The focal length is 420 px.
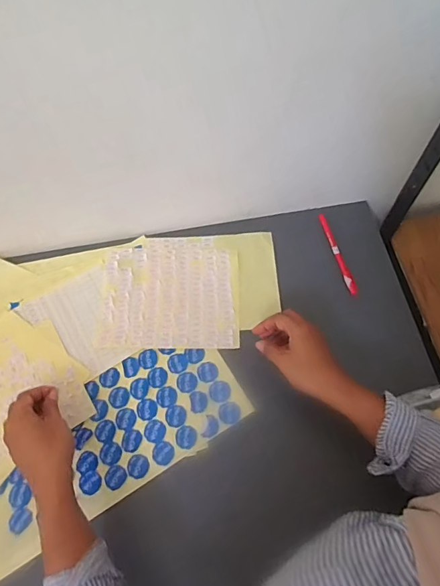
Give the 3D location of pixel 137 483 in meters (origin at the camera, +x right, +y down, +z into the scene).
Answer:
(-0.106, 0.242, 0.547)

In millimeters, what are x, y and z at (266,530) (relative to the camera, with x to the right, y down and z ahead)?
(61, 311, 570)

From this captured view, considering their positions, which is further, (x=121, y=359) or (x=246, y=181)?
(x=246, y=181)

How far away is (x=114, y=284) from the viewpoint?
25.56 inches

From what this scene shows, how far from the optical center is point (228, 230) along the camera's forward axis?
0.71 m

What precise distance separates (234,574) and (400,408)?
0.31 meters

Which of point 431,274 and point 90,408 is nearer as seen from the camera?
point 90,408

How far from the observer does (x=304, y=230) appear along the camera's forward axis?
26.84 inches

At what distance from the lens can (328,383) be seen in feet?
1.59

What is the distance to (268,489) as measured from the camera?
58.4 centimetres

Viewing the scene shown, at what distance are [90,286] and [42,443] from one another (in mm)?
248

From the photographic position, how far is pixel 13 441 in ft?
1.58

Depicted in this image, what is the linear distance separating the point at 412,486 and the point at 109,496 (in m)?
0.35

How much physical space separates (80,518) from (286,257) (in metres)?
0.44

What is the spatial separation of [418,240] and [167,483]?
1.742 ft

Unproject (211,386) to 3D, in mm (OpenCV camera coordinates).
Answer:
(-13, 129, 592)

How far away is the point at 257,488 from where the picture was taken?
585mm

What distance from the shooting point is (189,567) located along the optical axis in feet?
1.79

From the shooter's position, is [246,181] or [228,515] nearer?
[228,515]

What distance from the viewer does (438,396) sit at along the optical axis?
1.755 feet

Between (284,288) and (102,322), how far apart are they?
0.909 feet
